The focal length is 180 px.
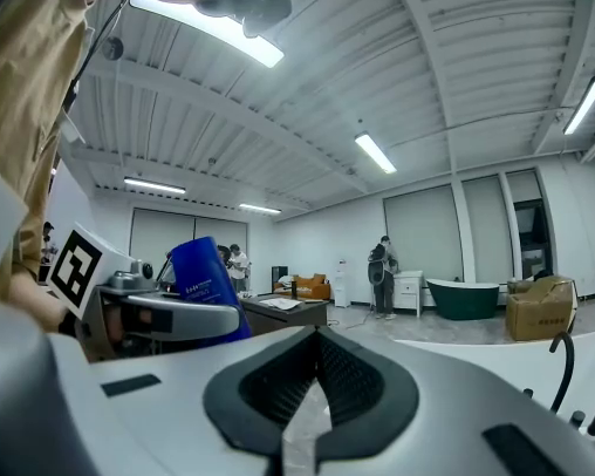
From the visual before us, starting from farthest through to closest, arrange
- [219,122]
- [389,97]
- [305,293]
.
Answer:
[305,293]
[219,122]
[389,97]

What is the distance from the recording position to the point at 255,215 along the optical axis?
6040mm

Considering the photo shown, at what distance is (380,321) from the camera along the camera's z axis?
267.9 centimetres

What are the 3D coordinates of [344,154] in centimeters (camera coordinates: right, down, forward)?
(76.7, -140.8, 271.9)

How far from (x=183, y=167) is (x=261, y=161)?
58.79 inches

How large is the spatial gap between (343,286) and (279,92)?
12.685ft

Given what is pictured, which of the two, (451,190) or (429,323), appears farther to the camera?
(451,190)

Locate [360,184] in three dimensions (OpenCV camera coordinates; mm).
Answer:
(1325, -1156, 3545)

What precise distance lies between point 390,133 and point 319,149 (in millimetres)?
1110

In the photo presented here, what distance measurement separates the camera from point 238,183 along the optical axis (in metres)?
3.738

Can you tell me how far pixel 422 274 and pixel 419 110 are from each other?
2.882 meters

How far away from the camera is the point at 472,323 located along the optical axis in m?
1.761

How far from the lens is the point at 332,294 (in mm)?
4647

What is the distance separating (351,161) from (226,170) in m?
2.356

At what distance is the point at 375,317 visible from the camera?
295.3cm

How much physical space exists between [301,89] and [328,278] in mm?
4250

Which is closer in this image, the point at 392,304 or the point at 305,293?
the point at 392,304

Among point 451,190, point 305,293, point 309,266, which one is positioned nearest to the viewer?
point 451,190

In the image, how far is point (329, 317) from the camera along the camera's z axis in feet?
10.775

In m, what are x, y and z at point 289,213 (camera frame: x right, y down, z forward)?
(-0.259, -0.801, 5.858)

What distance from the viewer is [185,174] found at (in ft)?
9.878

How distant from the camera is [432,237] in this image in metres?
2.991
